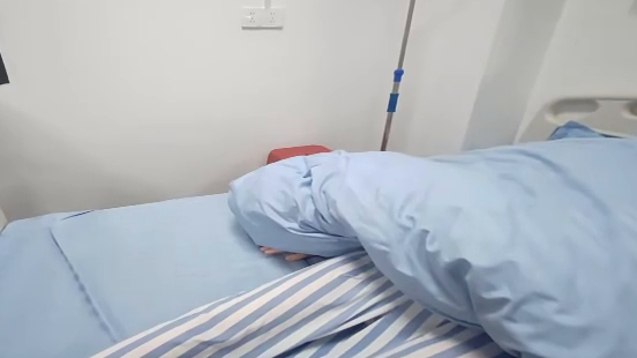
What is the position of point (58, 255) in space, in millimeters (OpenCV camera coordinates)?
(-624, 252, 766)

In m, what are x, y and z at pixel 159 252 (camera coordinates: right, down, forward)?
(-0.392, 0.243, 0.836)

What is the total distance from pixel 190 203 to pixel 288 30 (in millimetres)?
1014

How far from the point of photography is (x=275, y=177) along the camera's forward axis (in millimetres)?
811

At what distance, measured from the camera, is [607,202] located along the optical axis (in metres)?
0.594

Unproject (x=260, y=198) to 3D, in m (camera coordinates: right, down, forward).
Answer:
(-0.133, 0.057, 0.794)

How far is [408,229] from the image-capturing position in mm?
584

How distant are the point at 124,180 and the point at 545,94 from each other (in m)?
1.765

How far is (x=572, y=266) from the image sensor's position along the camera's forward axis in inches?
18.53

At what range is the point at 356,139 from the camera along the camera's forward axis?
1751mm

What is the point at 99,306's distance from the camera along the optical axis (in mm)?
657

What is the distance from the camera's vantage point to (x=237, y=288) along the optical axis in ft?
2.503

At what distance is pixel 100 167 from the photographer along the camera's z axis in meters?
1.496

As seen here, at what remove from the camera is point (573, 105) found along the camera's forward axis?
1.533m
